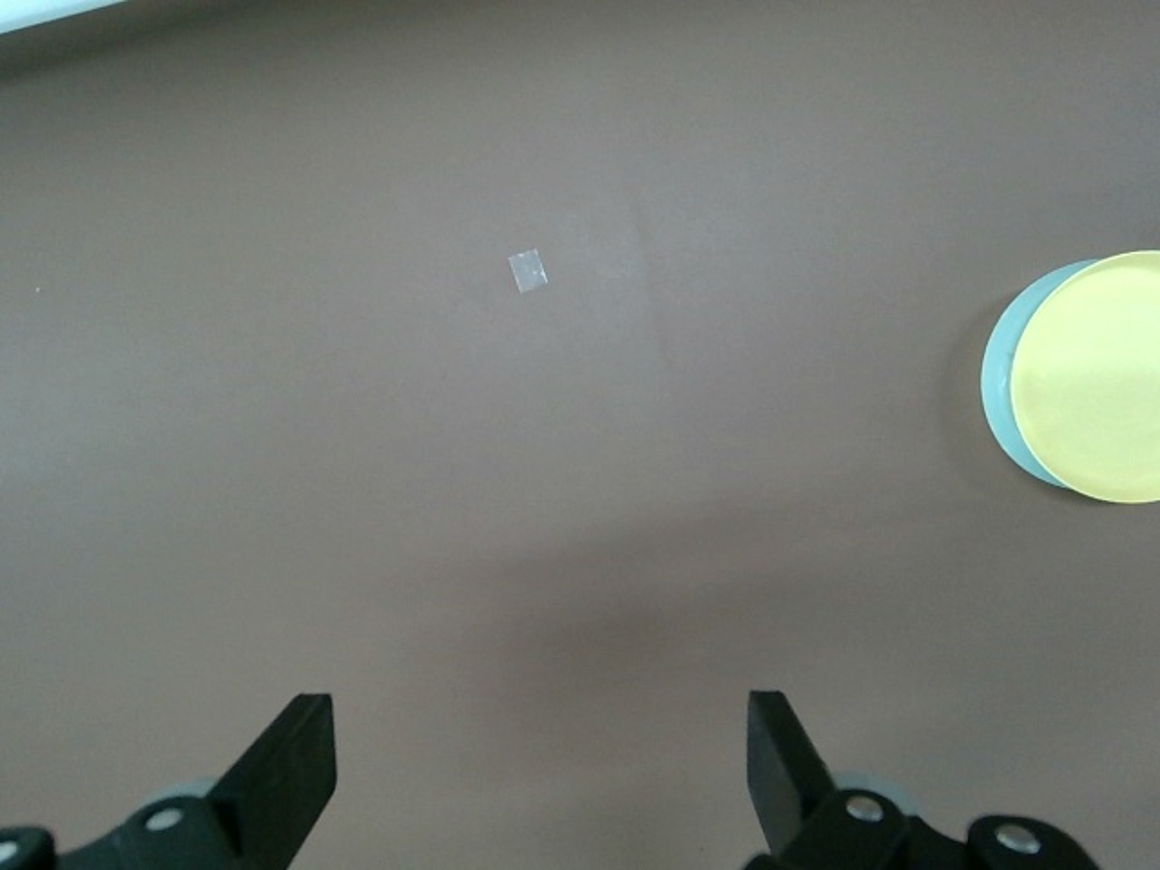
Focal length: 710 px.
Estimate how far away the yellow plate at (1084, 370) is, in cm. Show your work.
Physical size ≈ 17.3 cm
Edges: (1085, 269), (1085, 493)
Size in the image = 493 - 269 = 224 px
Depth = focal length * physical size / size in the image = 710 * 17.3 / 224 = 54.8 cm
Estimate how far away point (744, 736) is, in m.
0.596
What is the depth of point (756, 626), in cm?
58.6
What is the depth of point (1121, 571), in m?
0.565
